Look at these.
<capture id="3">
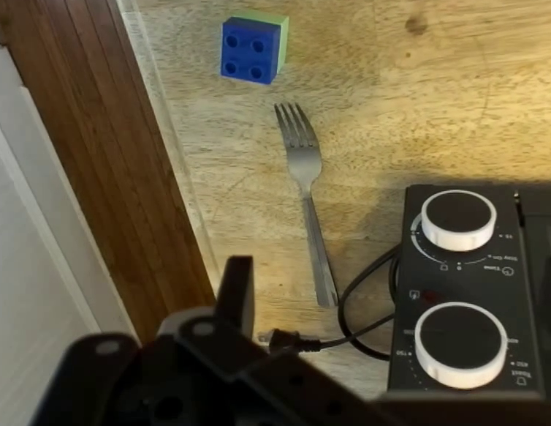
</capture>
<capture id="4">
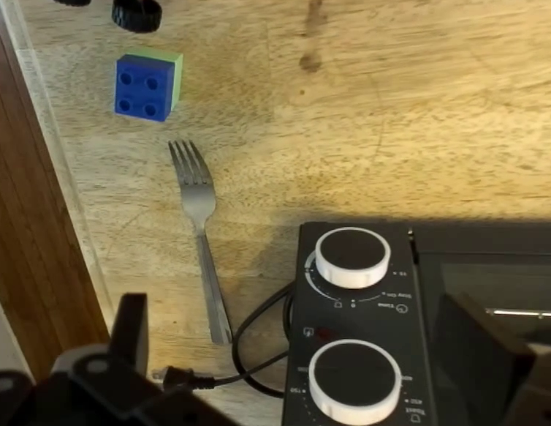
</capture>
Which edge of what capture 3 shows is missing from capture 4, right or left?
left
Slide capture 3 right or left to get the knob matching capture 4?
left
